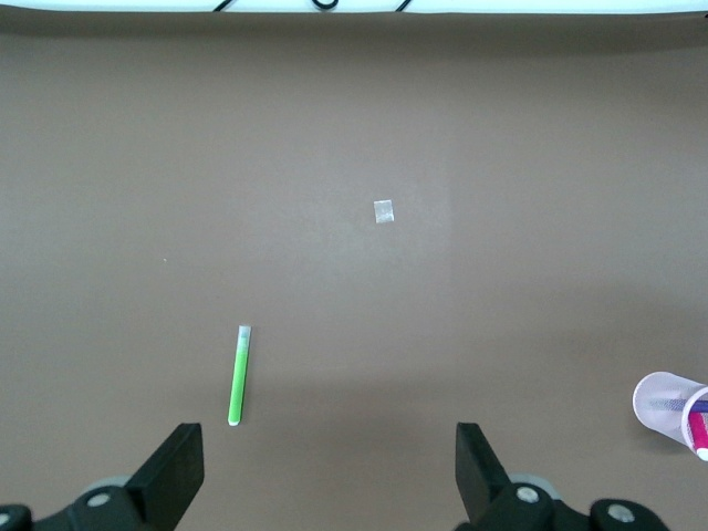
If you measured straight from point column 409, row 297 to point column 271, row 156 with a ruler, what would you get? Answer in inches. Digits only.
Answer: 10.5
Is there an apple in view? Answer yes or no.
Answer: no
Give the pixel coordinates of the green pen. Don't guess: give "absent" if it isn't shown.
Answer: column 238, row 376
